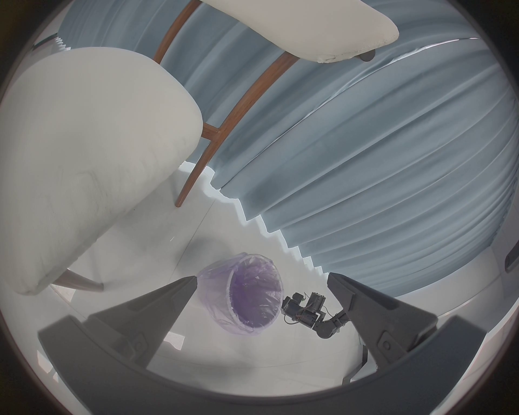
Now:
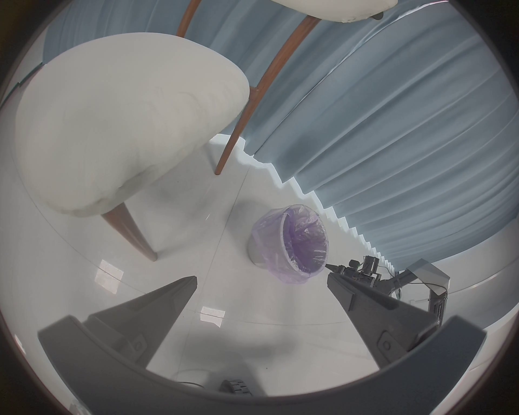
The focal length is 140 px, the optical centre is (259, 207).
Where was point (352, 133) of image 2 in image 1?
[322, 178]
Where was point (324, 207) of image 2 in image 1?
[289, 246]
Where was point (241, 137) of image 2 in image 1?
[208, 169]
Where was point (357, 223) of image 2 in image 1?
[323, 262]
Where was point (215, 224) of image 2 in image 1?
[167, 261]
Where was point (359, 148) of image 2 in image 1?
[327, 194]
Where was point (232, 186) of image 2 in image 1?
[192, 220]
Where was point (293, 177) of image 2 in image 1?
[260, 216]
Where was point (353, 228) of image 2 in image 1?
[319, 267]
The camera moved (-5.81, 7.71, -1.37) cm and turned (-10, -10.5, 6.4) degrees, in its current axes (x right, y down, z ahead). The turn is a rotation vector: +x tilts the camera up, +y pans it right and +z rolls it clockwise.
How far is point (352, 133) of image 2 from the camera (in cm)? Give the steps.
In image 1: (322, 178)
Lens distortion: too large to triangulate
Depth ≈ 55.1 cm
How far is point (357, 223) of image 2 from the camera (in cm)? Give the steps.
In image 1: (323, 262)
Lens distortion: too large to triangulate
Depth ≈ 100.6 cm
